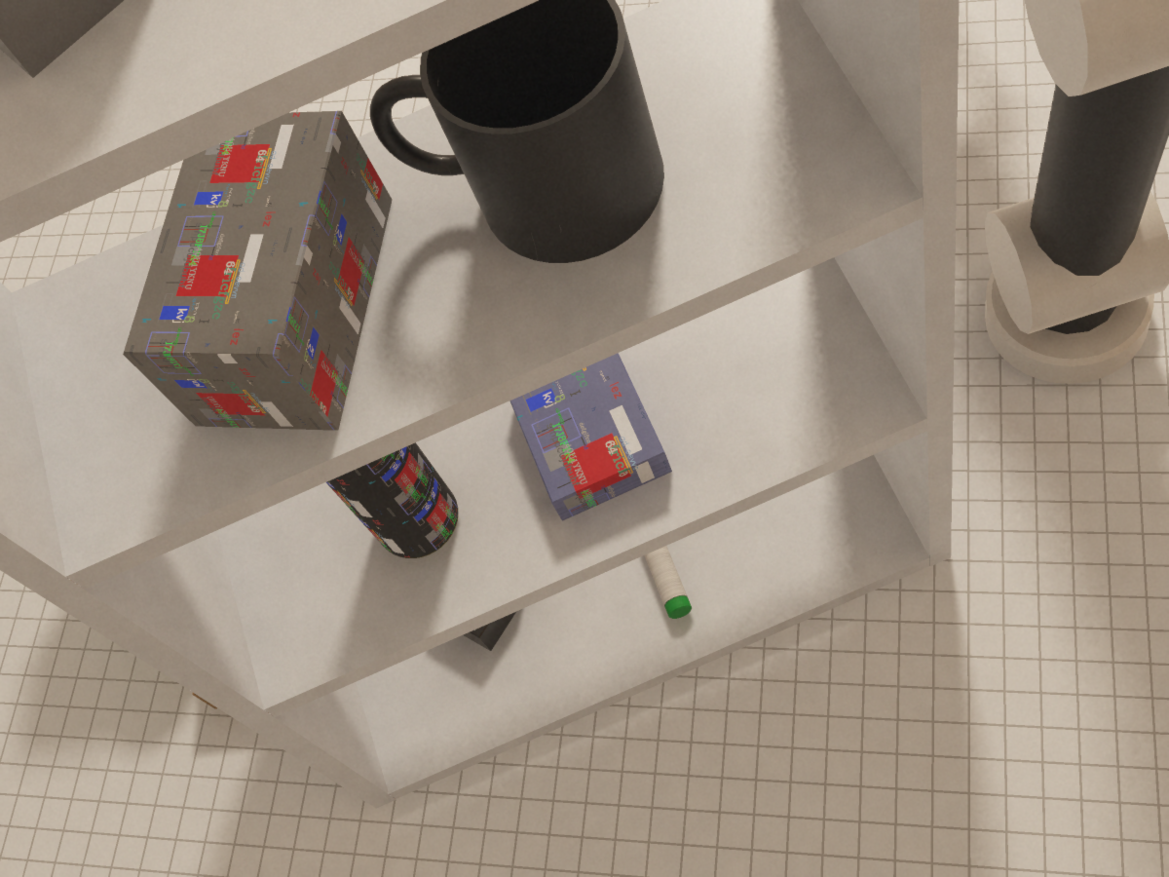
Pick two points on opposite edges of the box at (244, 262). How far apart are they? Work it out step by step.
Actual span ≈ 9.9 cm
Edge pixels: (157, 242), (369, 292)
Span in pixels = √((369 − 157)² + (292 − 242)²) = 218 px
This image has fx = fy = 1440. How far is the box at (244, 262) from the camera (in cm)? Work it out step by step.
Depth = focal length × actual span ÷ span in pixels = 1440 × 9.9 ÷ 218 = 65.4 cm
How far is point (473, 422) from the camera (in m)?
0.909
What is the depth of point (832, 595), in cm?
103.8
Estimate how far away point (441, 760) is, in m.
1.047
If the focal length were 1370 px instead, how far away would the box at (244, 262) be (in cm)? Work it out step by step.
Depth = focal length × actual span ÷ span in pixels = 1370 × 9.9 ÷ 218 = 62.2 cm
